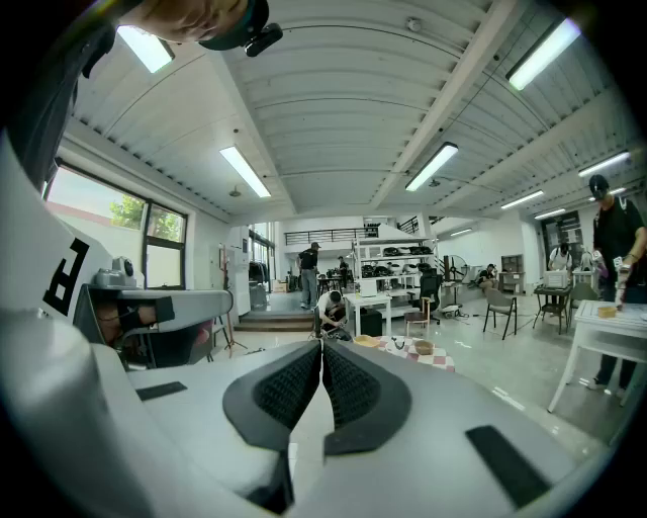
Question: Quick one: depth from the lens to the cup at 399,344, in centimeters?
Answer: 70.9 cm

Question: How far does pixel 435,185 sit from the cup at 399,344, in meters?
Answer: 2.671 m

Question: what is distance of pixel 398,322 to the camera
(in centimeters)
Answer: 299.7 cm

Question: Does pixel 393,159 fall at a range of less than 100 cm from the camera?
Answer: No

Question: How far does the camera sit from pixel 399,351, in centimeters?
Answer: 75.1 cm

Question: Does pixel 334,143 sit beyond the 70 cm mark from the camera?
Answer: Yes

